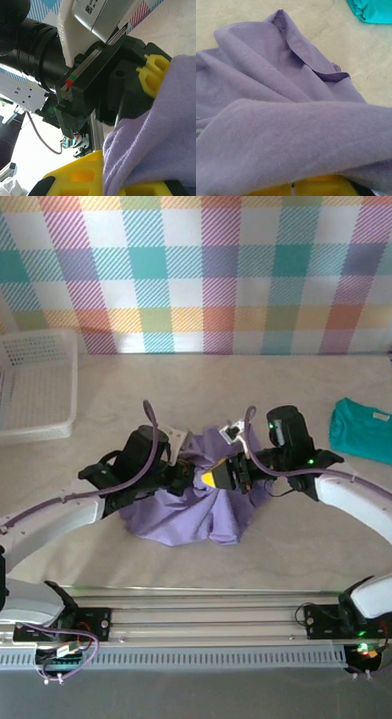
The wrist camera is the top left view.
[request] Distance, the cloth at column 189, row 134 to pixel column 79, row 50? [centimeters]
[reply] About 9 centimeters, straight-line.
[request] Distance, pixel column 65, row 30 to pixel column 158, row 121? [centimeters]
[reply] About 8 centimeters, straight-line.
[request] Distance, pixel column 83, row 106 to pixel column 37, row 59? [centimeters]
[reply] About 6 centimeters, straight-line.
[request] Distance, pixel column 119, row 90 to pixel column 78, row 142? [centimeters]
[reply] About 40 centimeters, straight-line.
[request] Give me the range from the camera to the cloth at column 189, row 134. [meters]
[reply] The depth is 0.07 meters.
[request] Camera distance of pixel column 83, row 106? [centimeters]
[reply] Looks like 10 centimeters.
